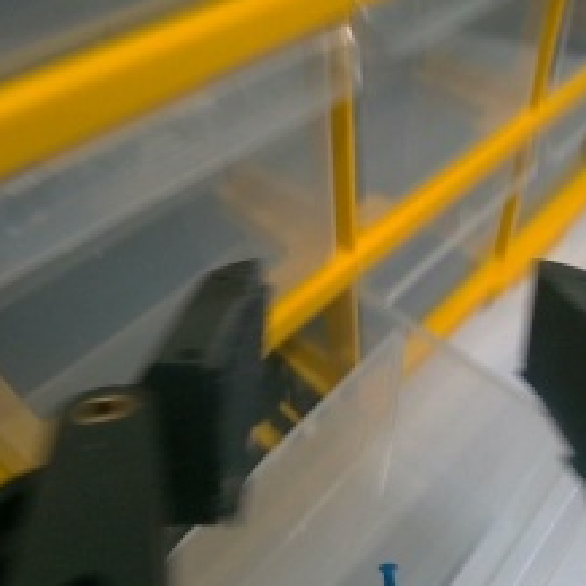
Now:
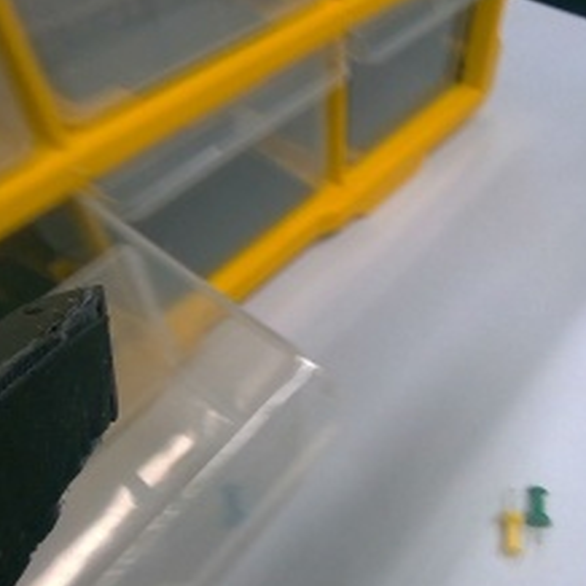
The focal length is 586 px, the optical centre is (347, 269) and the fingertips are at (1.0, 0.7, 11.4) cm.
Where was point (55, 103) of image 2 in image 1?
[355, 215]
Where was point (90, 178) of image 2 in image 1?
[363, 273]
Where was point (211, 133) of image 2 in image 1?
[442, 229]
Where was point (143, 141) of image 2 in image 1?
[401, 240]
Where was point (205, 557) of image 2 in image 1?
out of view
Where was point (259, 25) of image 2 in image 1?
[480, 138]
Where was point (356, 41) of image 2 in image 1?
[540, 142]
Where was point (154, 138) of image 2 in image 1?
[408, 237]
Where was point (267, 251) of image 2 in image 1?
[446, 319]
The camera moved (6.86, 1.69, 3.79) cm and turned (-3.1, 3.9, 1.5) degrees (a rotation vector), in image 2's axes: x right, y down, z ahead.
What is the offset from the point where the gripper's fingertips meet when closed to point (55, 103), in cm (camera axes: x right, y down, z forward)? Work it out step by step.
Match in image 1: (355, 215)
Lens distortion: small
Without the rotation = (355, 215) rotated by (3.1, -3.9, -1.5) degrees = (313, 183)
Disparity in x = 313 - 55 = 258 px
Pixels from centre = 313 - 347 = -34 px
Depth = (focal length * move right - pixels from centre * move ahead) / disparity = (586 * 6.86 - (-34) * 3.79) / 258 = (4019.96 - (-128.86)) / 258 = 4148.82 / 258 = 16.1 cm
Right of the camera = (x - centre x) * depth / focal length = (55 - 347) * 16.1 / 586 = -8.0 cm
Down from the camera = (y - centre y) * depth / focal length = (103 - 269) * 16.1 / 586 = -4.6 cm
From the fingertips = (right, down, depth) - fingertips = (-8.0, -4.6, 16.1) - (1.0, 0.7, 11.4) = (-9.0, -5.3, 4.7) cm
Between the fingers? no
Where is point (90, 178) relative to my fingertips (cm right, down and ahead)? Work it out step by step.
Match in image 1: (363, 273)
Lens distortion: small
Without the rotation = (363, 273) rotated by (3.1, -3.9, -1.5) degrees = (323, 241)
Disparity in x = 323 - 90 = 233 px
Pixels from centre = 323 - 347 = -24 px
Depth = (focal length * move right - pixels from centre * move ahead) / disparity = (586 * 6.86 - (-24) * 3.79) / 233 = (4019.96 - (-90.96)) / 233 = 4110.92 / 233 = 17.6 cm
Right of the camera = (x - centre x) * depth / focal length = (90 - 347) * 17.6 / 586 = -7.7 cm
Down from the camera = (y - centre y) * depth / focal length = (178 - 269) * 17.6 / 586 = -2.7 cm
From the fingertips = (right, down, depth) - fingertips = (-7.7, -2.7, 17.6) - (1.0, 0.7, 11.4) = (-8.7, -3.4, 6.2) cm
Between the fingers? no
